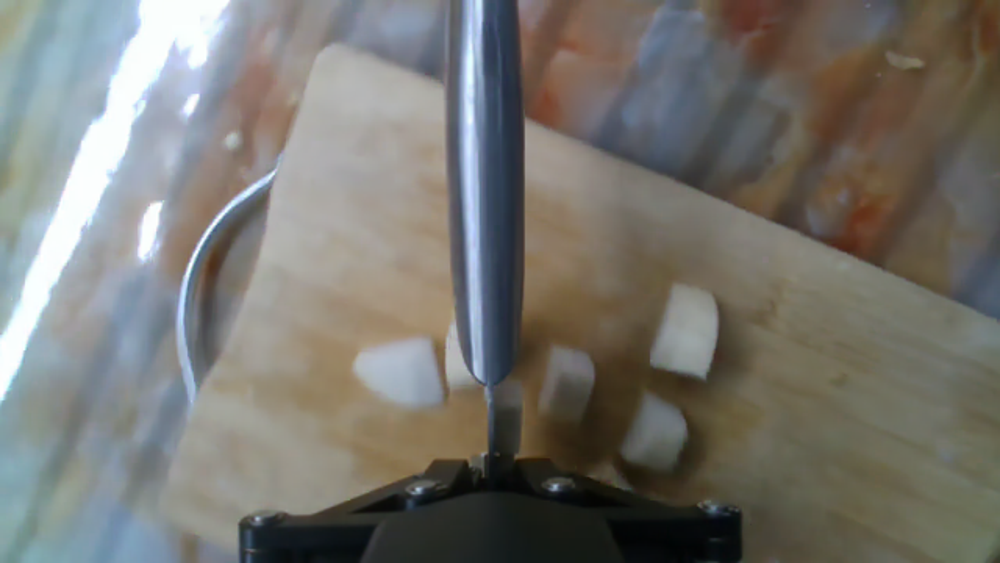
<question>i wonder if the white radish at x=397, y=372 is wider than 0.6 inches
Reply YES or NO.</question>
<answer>YES</answer>
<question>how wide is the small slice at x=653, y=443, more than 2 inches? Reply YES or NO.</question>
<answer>NO</answer>
